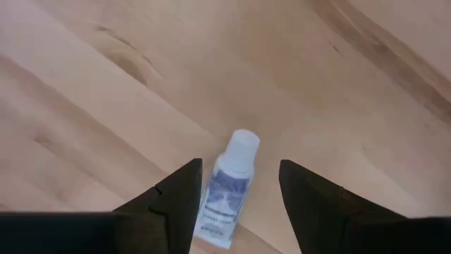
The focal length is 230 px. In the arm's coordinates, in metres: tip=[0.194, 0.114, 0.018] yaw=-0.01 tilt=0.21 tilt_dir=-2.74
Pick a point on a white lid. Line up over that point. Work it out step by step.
White lid: pixel (243, 145)
Where the gripper would land: (250, 138)
Error right in the picture: about -0.004 m
Error up in the picture: about -0.004 m
Picture right, in the arm's axes = (cos(yaw), sin(yaw)) = (cos(-0.01), sin(-0.01)) = (1.000, -0.010)
Picture up, in the arm's axes = (-sin(yaw), cos(yaw)) = (0.010, 1.000)
Move = error right * picture right + error up * picture up = -0.004 * (1.000, -0.010) + (-0.004) * (0.010, 1.000) = (-0.004, -0.004) m
New position = tip + move = (0.194, 0.114) + (-0.004, -0.004) = (0.190, 0.110) m
Length of the move = sqrt((-0.004)^2 + (-0.004)^2) = 0.006 m
Lined up before moving (within 0.02 m)? 0.006 < 0.02, so yes
